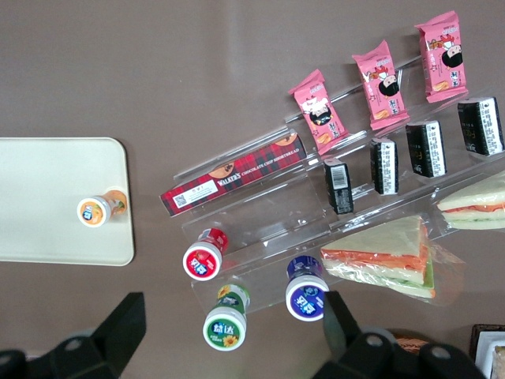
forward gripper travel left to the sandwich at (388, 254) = 19.0 cm
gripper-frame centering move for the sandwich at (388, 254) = 16.1 cm right and 4.5 cm down
